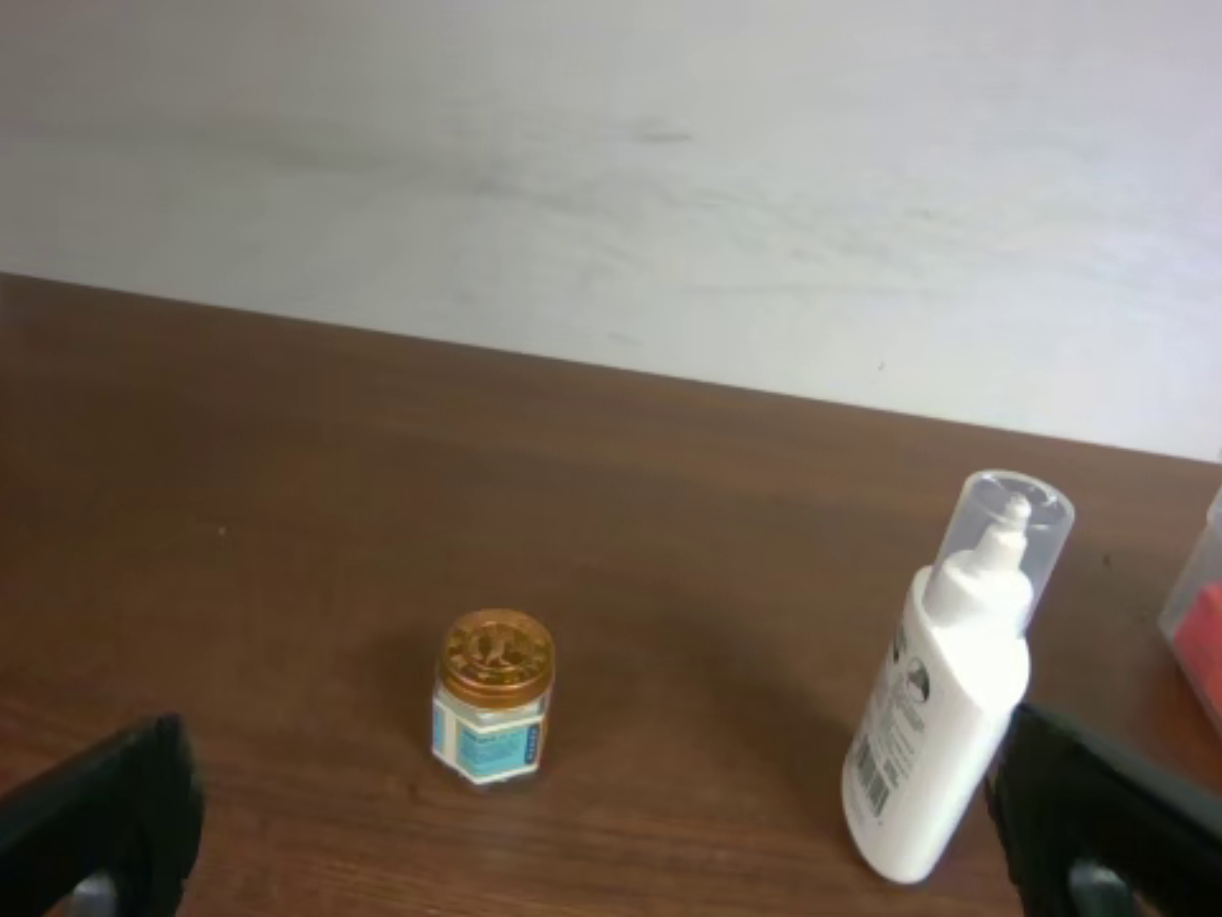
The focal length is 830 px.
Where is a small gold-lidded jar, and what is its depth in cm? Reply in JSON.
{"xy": [492, 689], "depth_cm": 26.8}
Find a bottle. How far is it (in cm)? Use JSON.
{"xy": [950, 686], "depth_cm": 23.1}
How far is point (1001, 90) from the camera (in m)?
0.52
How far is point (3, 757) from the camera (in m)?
0.28
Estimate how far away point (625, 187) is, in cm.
58.1
